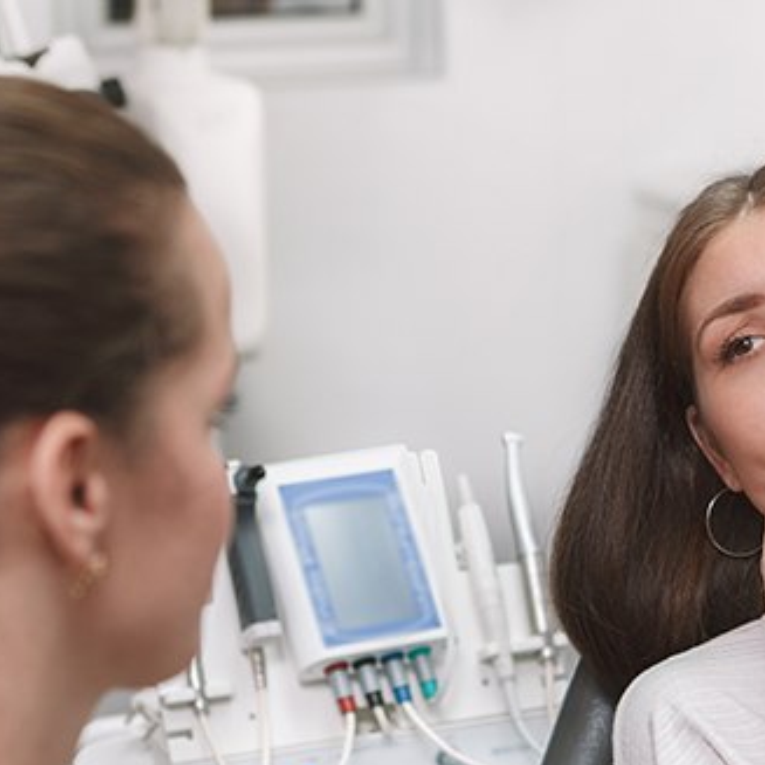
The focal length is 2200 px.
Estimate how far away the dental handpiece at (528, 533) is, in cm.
201.6
